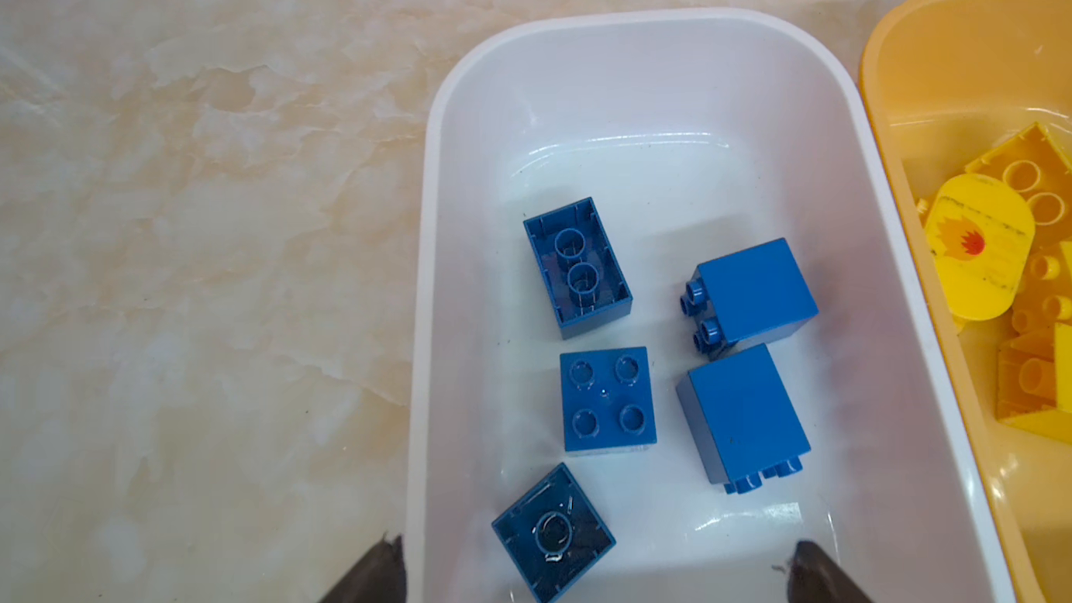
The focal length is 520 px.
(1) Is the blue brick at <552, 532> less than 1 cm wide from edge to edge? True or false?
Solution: false
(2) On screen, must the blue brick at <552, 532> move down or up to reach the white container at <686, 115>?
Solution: up
